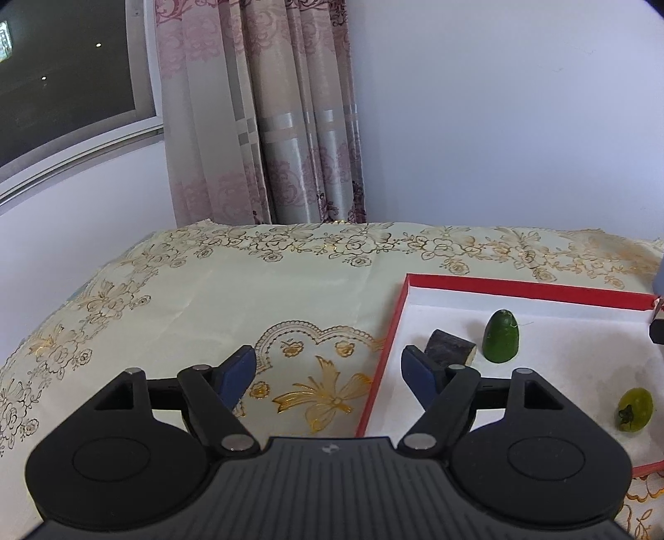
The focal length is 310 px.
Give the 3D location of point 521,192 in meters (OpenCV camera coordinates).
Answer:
(0.625, -0.272, 0.846)

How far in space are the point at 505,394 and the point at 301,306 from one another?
0.849 feet

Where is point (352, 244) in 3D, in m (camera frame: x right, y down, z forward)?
(0.031, -0.043, 0.422)

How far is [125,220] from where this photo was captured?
2.326 feet

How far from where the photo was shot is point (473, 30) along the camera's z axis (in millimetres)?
651

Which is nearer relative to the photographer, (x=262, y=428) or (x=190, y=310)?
(x=262, y=428)

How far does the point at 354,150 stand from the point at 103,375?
110.3 centimetres

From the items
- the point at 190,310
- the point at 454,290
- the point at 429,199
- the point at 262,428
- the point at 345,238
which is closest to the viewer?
the point at 262,428

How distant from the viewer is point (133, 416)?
6.1 centimetres

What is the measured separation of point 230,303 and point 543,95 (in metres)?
0.98

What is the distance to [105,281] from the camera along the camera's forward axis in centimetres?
42.8

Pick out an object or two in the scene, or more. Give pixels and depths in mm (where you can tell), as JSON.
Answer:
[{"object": "curtain", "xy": [266, 116], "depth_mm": 693}, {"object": "small round green fruit", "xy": [634, 409]}, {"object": "dark cylinder", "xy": [450, 348], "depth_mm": 205}, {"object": "window", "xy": [58, 71]}]

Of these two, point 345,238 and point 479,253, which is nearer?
point 479,253

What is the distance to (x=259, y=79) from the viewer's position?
0.64 metres

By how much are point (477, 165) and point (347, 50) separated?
0.61 metres

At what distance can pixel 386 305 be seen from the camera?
30.8 centimetres

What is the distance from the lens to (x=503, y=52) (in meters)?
0.64

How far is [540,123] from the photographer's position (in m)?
0.69
